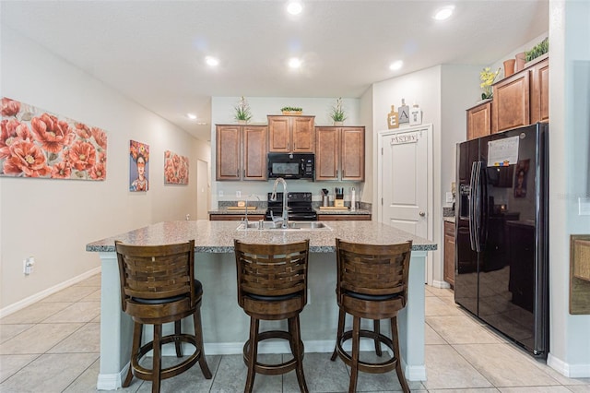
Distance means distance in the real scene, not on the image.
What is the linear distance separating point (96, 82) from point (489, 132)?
5206 millimetres

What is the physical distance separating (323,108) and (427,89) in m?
1.74

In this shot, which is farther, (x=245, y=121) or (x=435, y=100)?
(x=245, y=121)

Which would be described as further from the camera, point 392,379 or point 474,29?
point 474,29

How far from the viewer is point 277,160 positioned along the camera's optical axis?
4414 millimetres

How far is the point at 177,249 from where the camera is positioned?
1522 mm

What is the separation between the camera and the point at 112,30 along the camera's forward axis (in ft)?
9.17

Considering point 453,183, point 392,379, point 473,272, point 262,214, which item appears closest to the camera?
point 392,379

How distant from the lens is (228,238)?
194 cm

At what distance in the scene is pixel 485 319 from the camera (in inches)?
99.9

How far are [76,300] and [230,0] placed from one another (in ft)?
11.6

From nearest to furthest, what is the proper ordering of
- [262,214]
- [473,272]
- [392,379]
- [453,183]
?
[392,379] < [473,272] < [453,183] < [262,214]

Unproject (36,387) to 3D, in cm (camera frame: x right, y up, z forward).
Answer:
(-166, -123, 176)

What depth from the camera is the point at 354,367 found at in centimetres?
160

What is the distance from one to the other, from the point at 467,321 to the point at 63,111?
16.9 feet

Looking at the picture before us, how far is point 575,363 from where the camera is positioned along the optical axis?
74.3 inches

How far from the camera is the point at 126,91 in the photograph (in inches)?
178

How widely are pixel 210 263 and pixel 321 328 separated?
997 mm

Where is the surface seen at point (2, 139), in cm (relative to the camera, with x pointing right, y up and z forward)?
(-284, 55, 267)

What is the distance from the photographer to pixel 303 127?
4.43 meters

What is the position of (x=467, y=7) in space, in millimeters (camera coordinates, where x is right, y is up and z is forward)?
(1551, 1691, 2469)

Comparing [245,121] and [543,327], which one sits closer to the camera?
[543,327]

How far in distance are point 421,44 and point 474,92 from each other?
3.62ft
